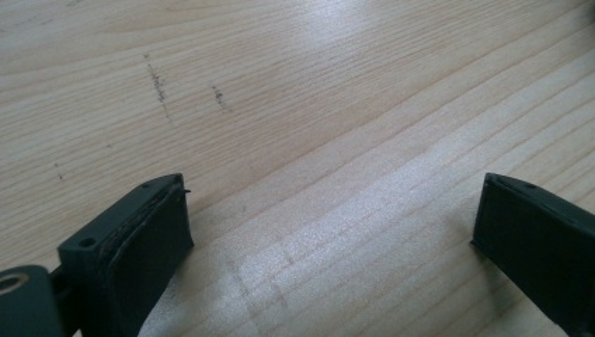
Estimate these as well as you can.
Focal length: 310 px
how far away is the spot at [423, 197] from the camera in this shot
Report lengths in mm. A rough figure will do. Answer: ~102mm
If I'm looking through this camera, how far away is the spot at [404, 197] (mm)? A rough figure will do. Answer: ~102mm
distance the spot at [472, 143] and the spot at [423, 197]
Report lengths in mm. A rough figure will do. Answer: ~30mm
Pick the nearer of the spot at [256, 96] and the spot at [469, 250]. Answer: The spot at [469, 250]
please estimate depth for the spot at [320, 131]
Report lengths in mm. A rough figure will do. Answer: ~115mm
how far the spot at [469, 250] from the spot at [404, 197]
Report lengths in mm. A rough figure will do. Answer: ~25mm
